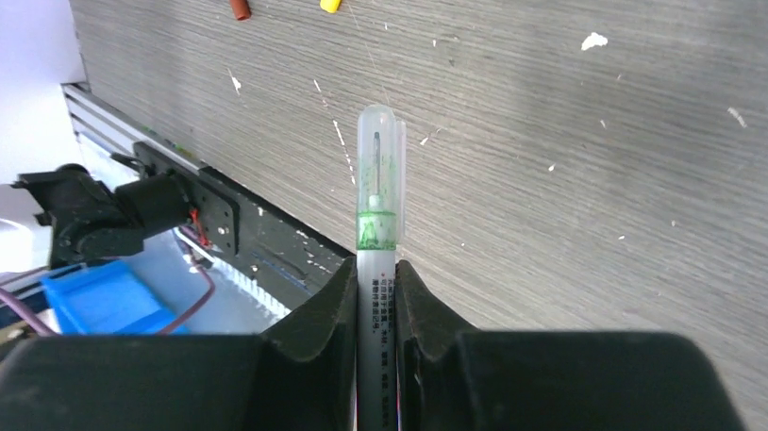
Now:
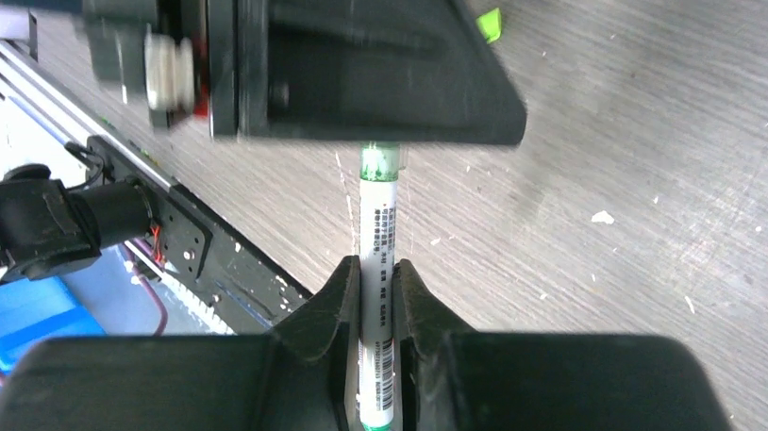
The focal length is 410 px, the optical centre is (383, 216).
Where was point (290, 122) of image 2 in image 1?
moved
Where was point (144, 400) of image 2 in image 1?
on the gripper
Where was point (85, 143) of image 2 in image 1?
[132, 152]
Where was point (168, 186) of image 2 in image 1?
[197, 169]
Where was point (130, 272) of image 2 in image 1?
[189, 263]
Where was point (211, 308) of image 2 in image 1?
[254, 281]
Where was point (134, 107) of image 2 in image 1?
[158, 103]
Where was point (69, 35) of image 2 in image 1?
[104, 57]
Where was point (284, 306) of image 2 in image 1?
[311, 261]
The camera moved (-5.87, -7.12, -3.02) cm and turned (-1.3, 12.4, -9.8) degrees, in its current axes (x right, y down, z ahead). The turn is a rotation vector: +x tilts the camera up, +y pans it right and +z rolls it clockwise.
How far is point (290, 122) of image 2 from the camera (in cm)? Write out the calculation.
In image 1: it moved, so can't triangulate
Depth by eye ≈ 8.6 cm
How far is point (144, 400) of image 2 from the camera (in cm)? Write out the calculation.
In image 1: it moves with the camera, so can't triangulate
Depth by eye ≈ 3.1 cm
